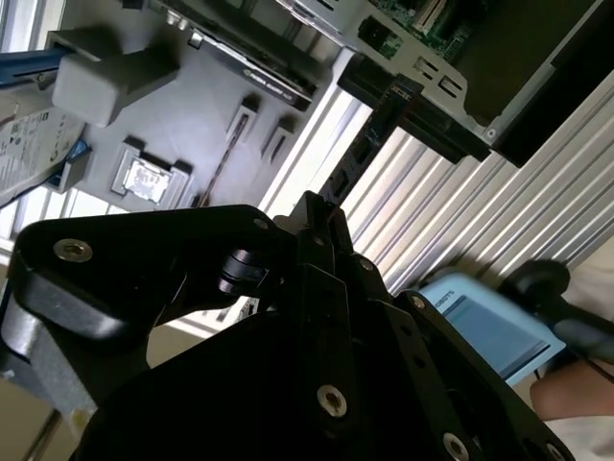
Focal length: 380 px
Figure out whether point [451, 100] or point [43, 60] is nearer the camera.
point [451, 100]

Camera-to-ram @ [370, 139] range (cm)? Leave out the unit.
13.4

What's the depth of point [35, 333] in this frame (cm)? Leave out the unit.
6.9

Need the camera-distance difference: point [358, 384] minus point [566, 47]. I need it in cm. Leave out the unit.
-10.5

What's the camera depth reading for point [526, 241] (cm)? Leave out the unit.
42.6

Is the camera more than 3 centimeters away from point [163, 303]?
Yes.

